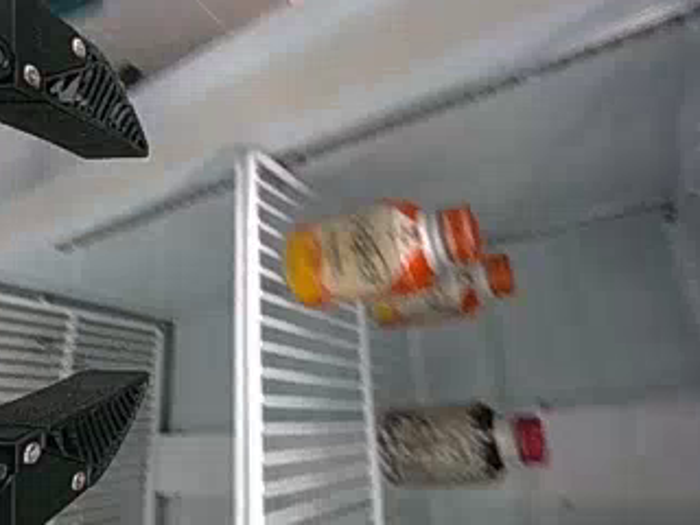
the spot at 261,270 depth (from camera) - 316 millimetres.
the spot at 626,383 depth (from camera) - 496 millimetres.
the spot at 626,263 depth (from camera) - 519 millimetres.
